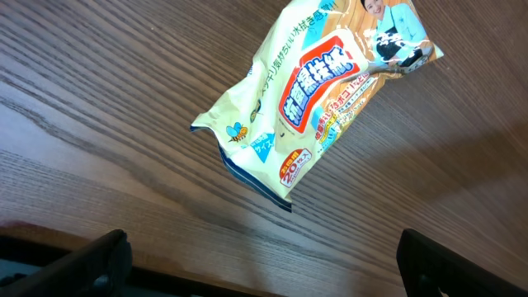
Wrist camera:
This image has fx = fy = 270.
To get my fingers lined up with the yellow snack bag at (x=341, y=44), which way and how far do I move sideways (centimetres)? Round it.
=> 6 centimetres to the right
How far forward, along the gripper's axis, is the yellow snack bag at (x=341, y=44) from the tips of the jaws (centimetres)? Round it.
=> 15 centimetres
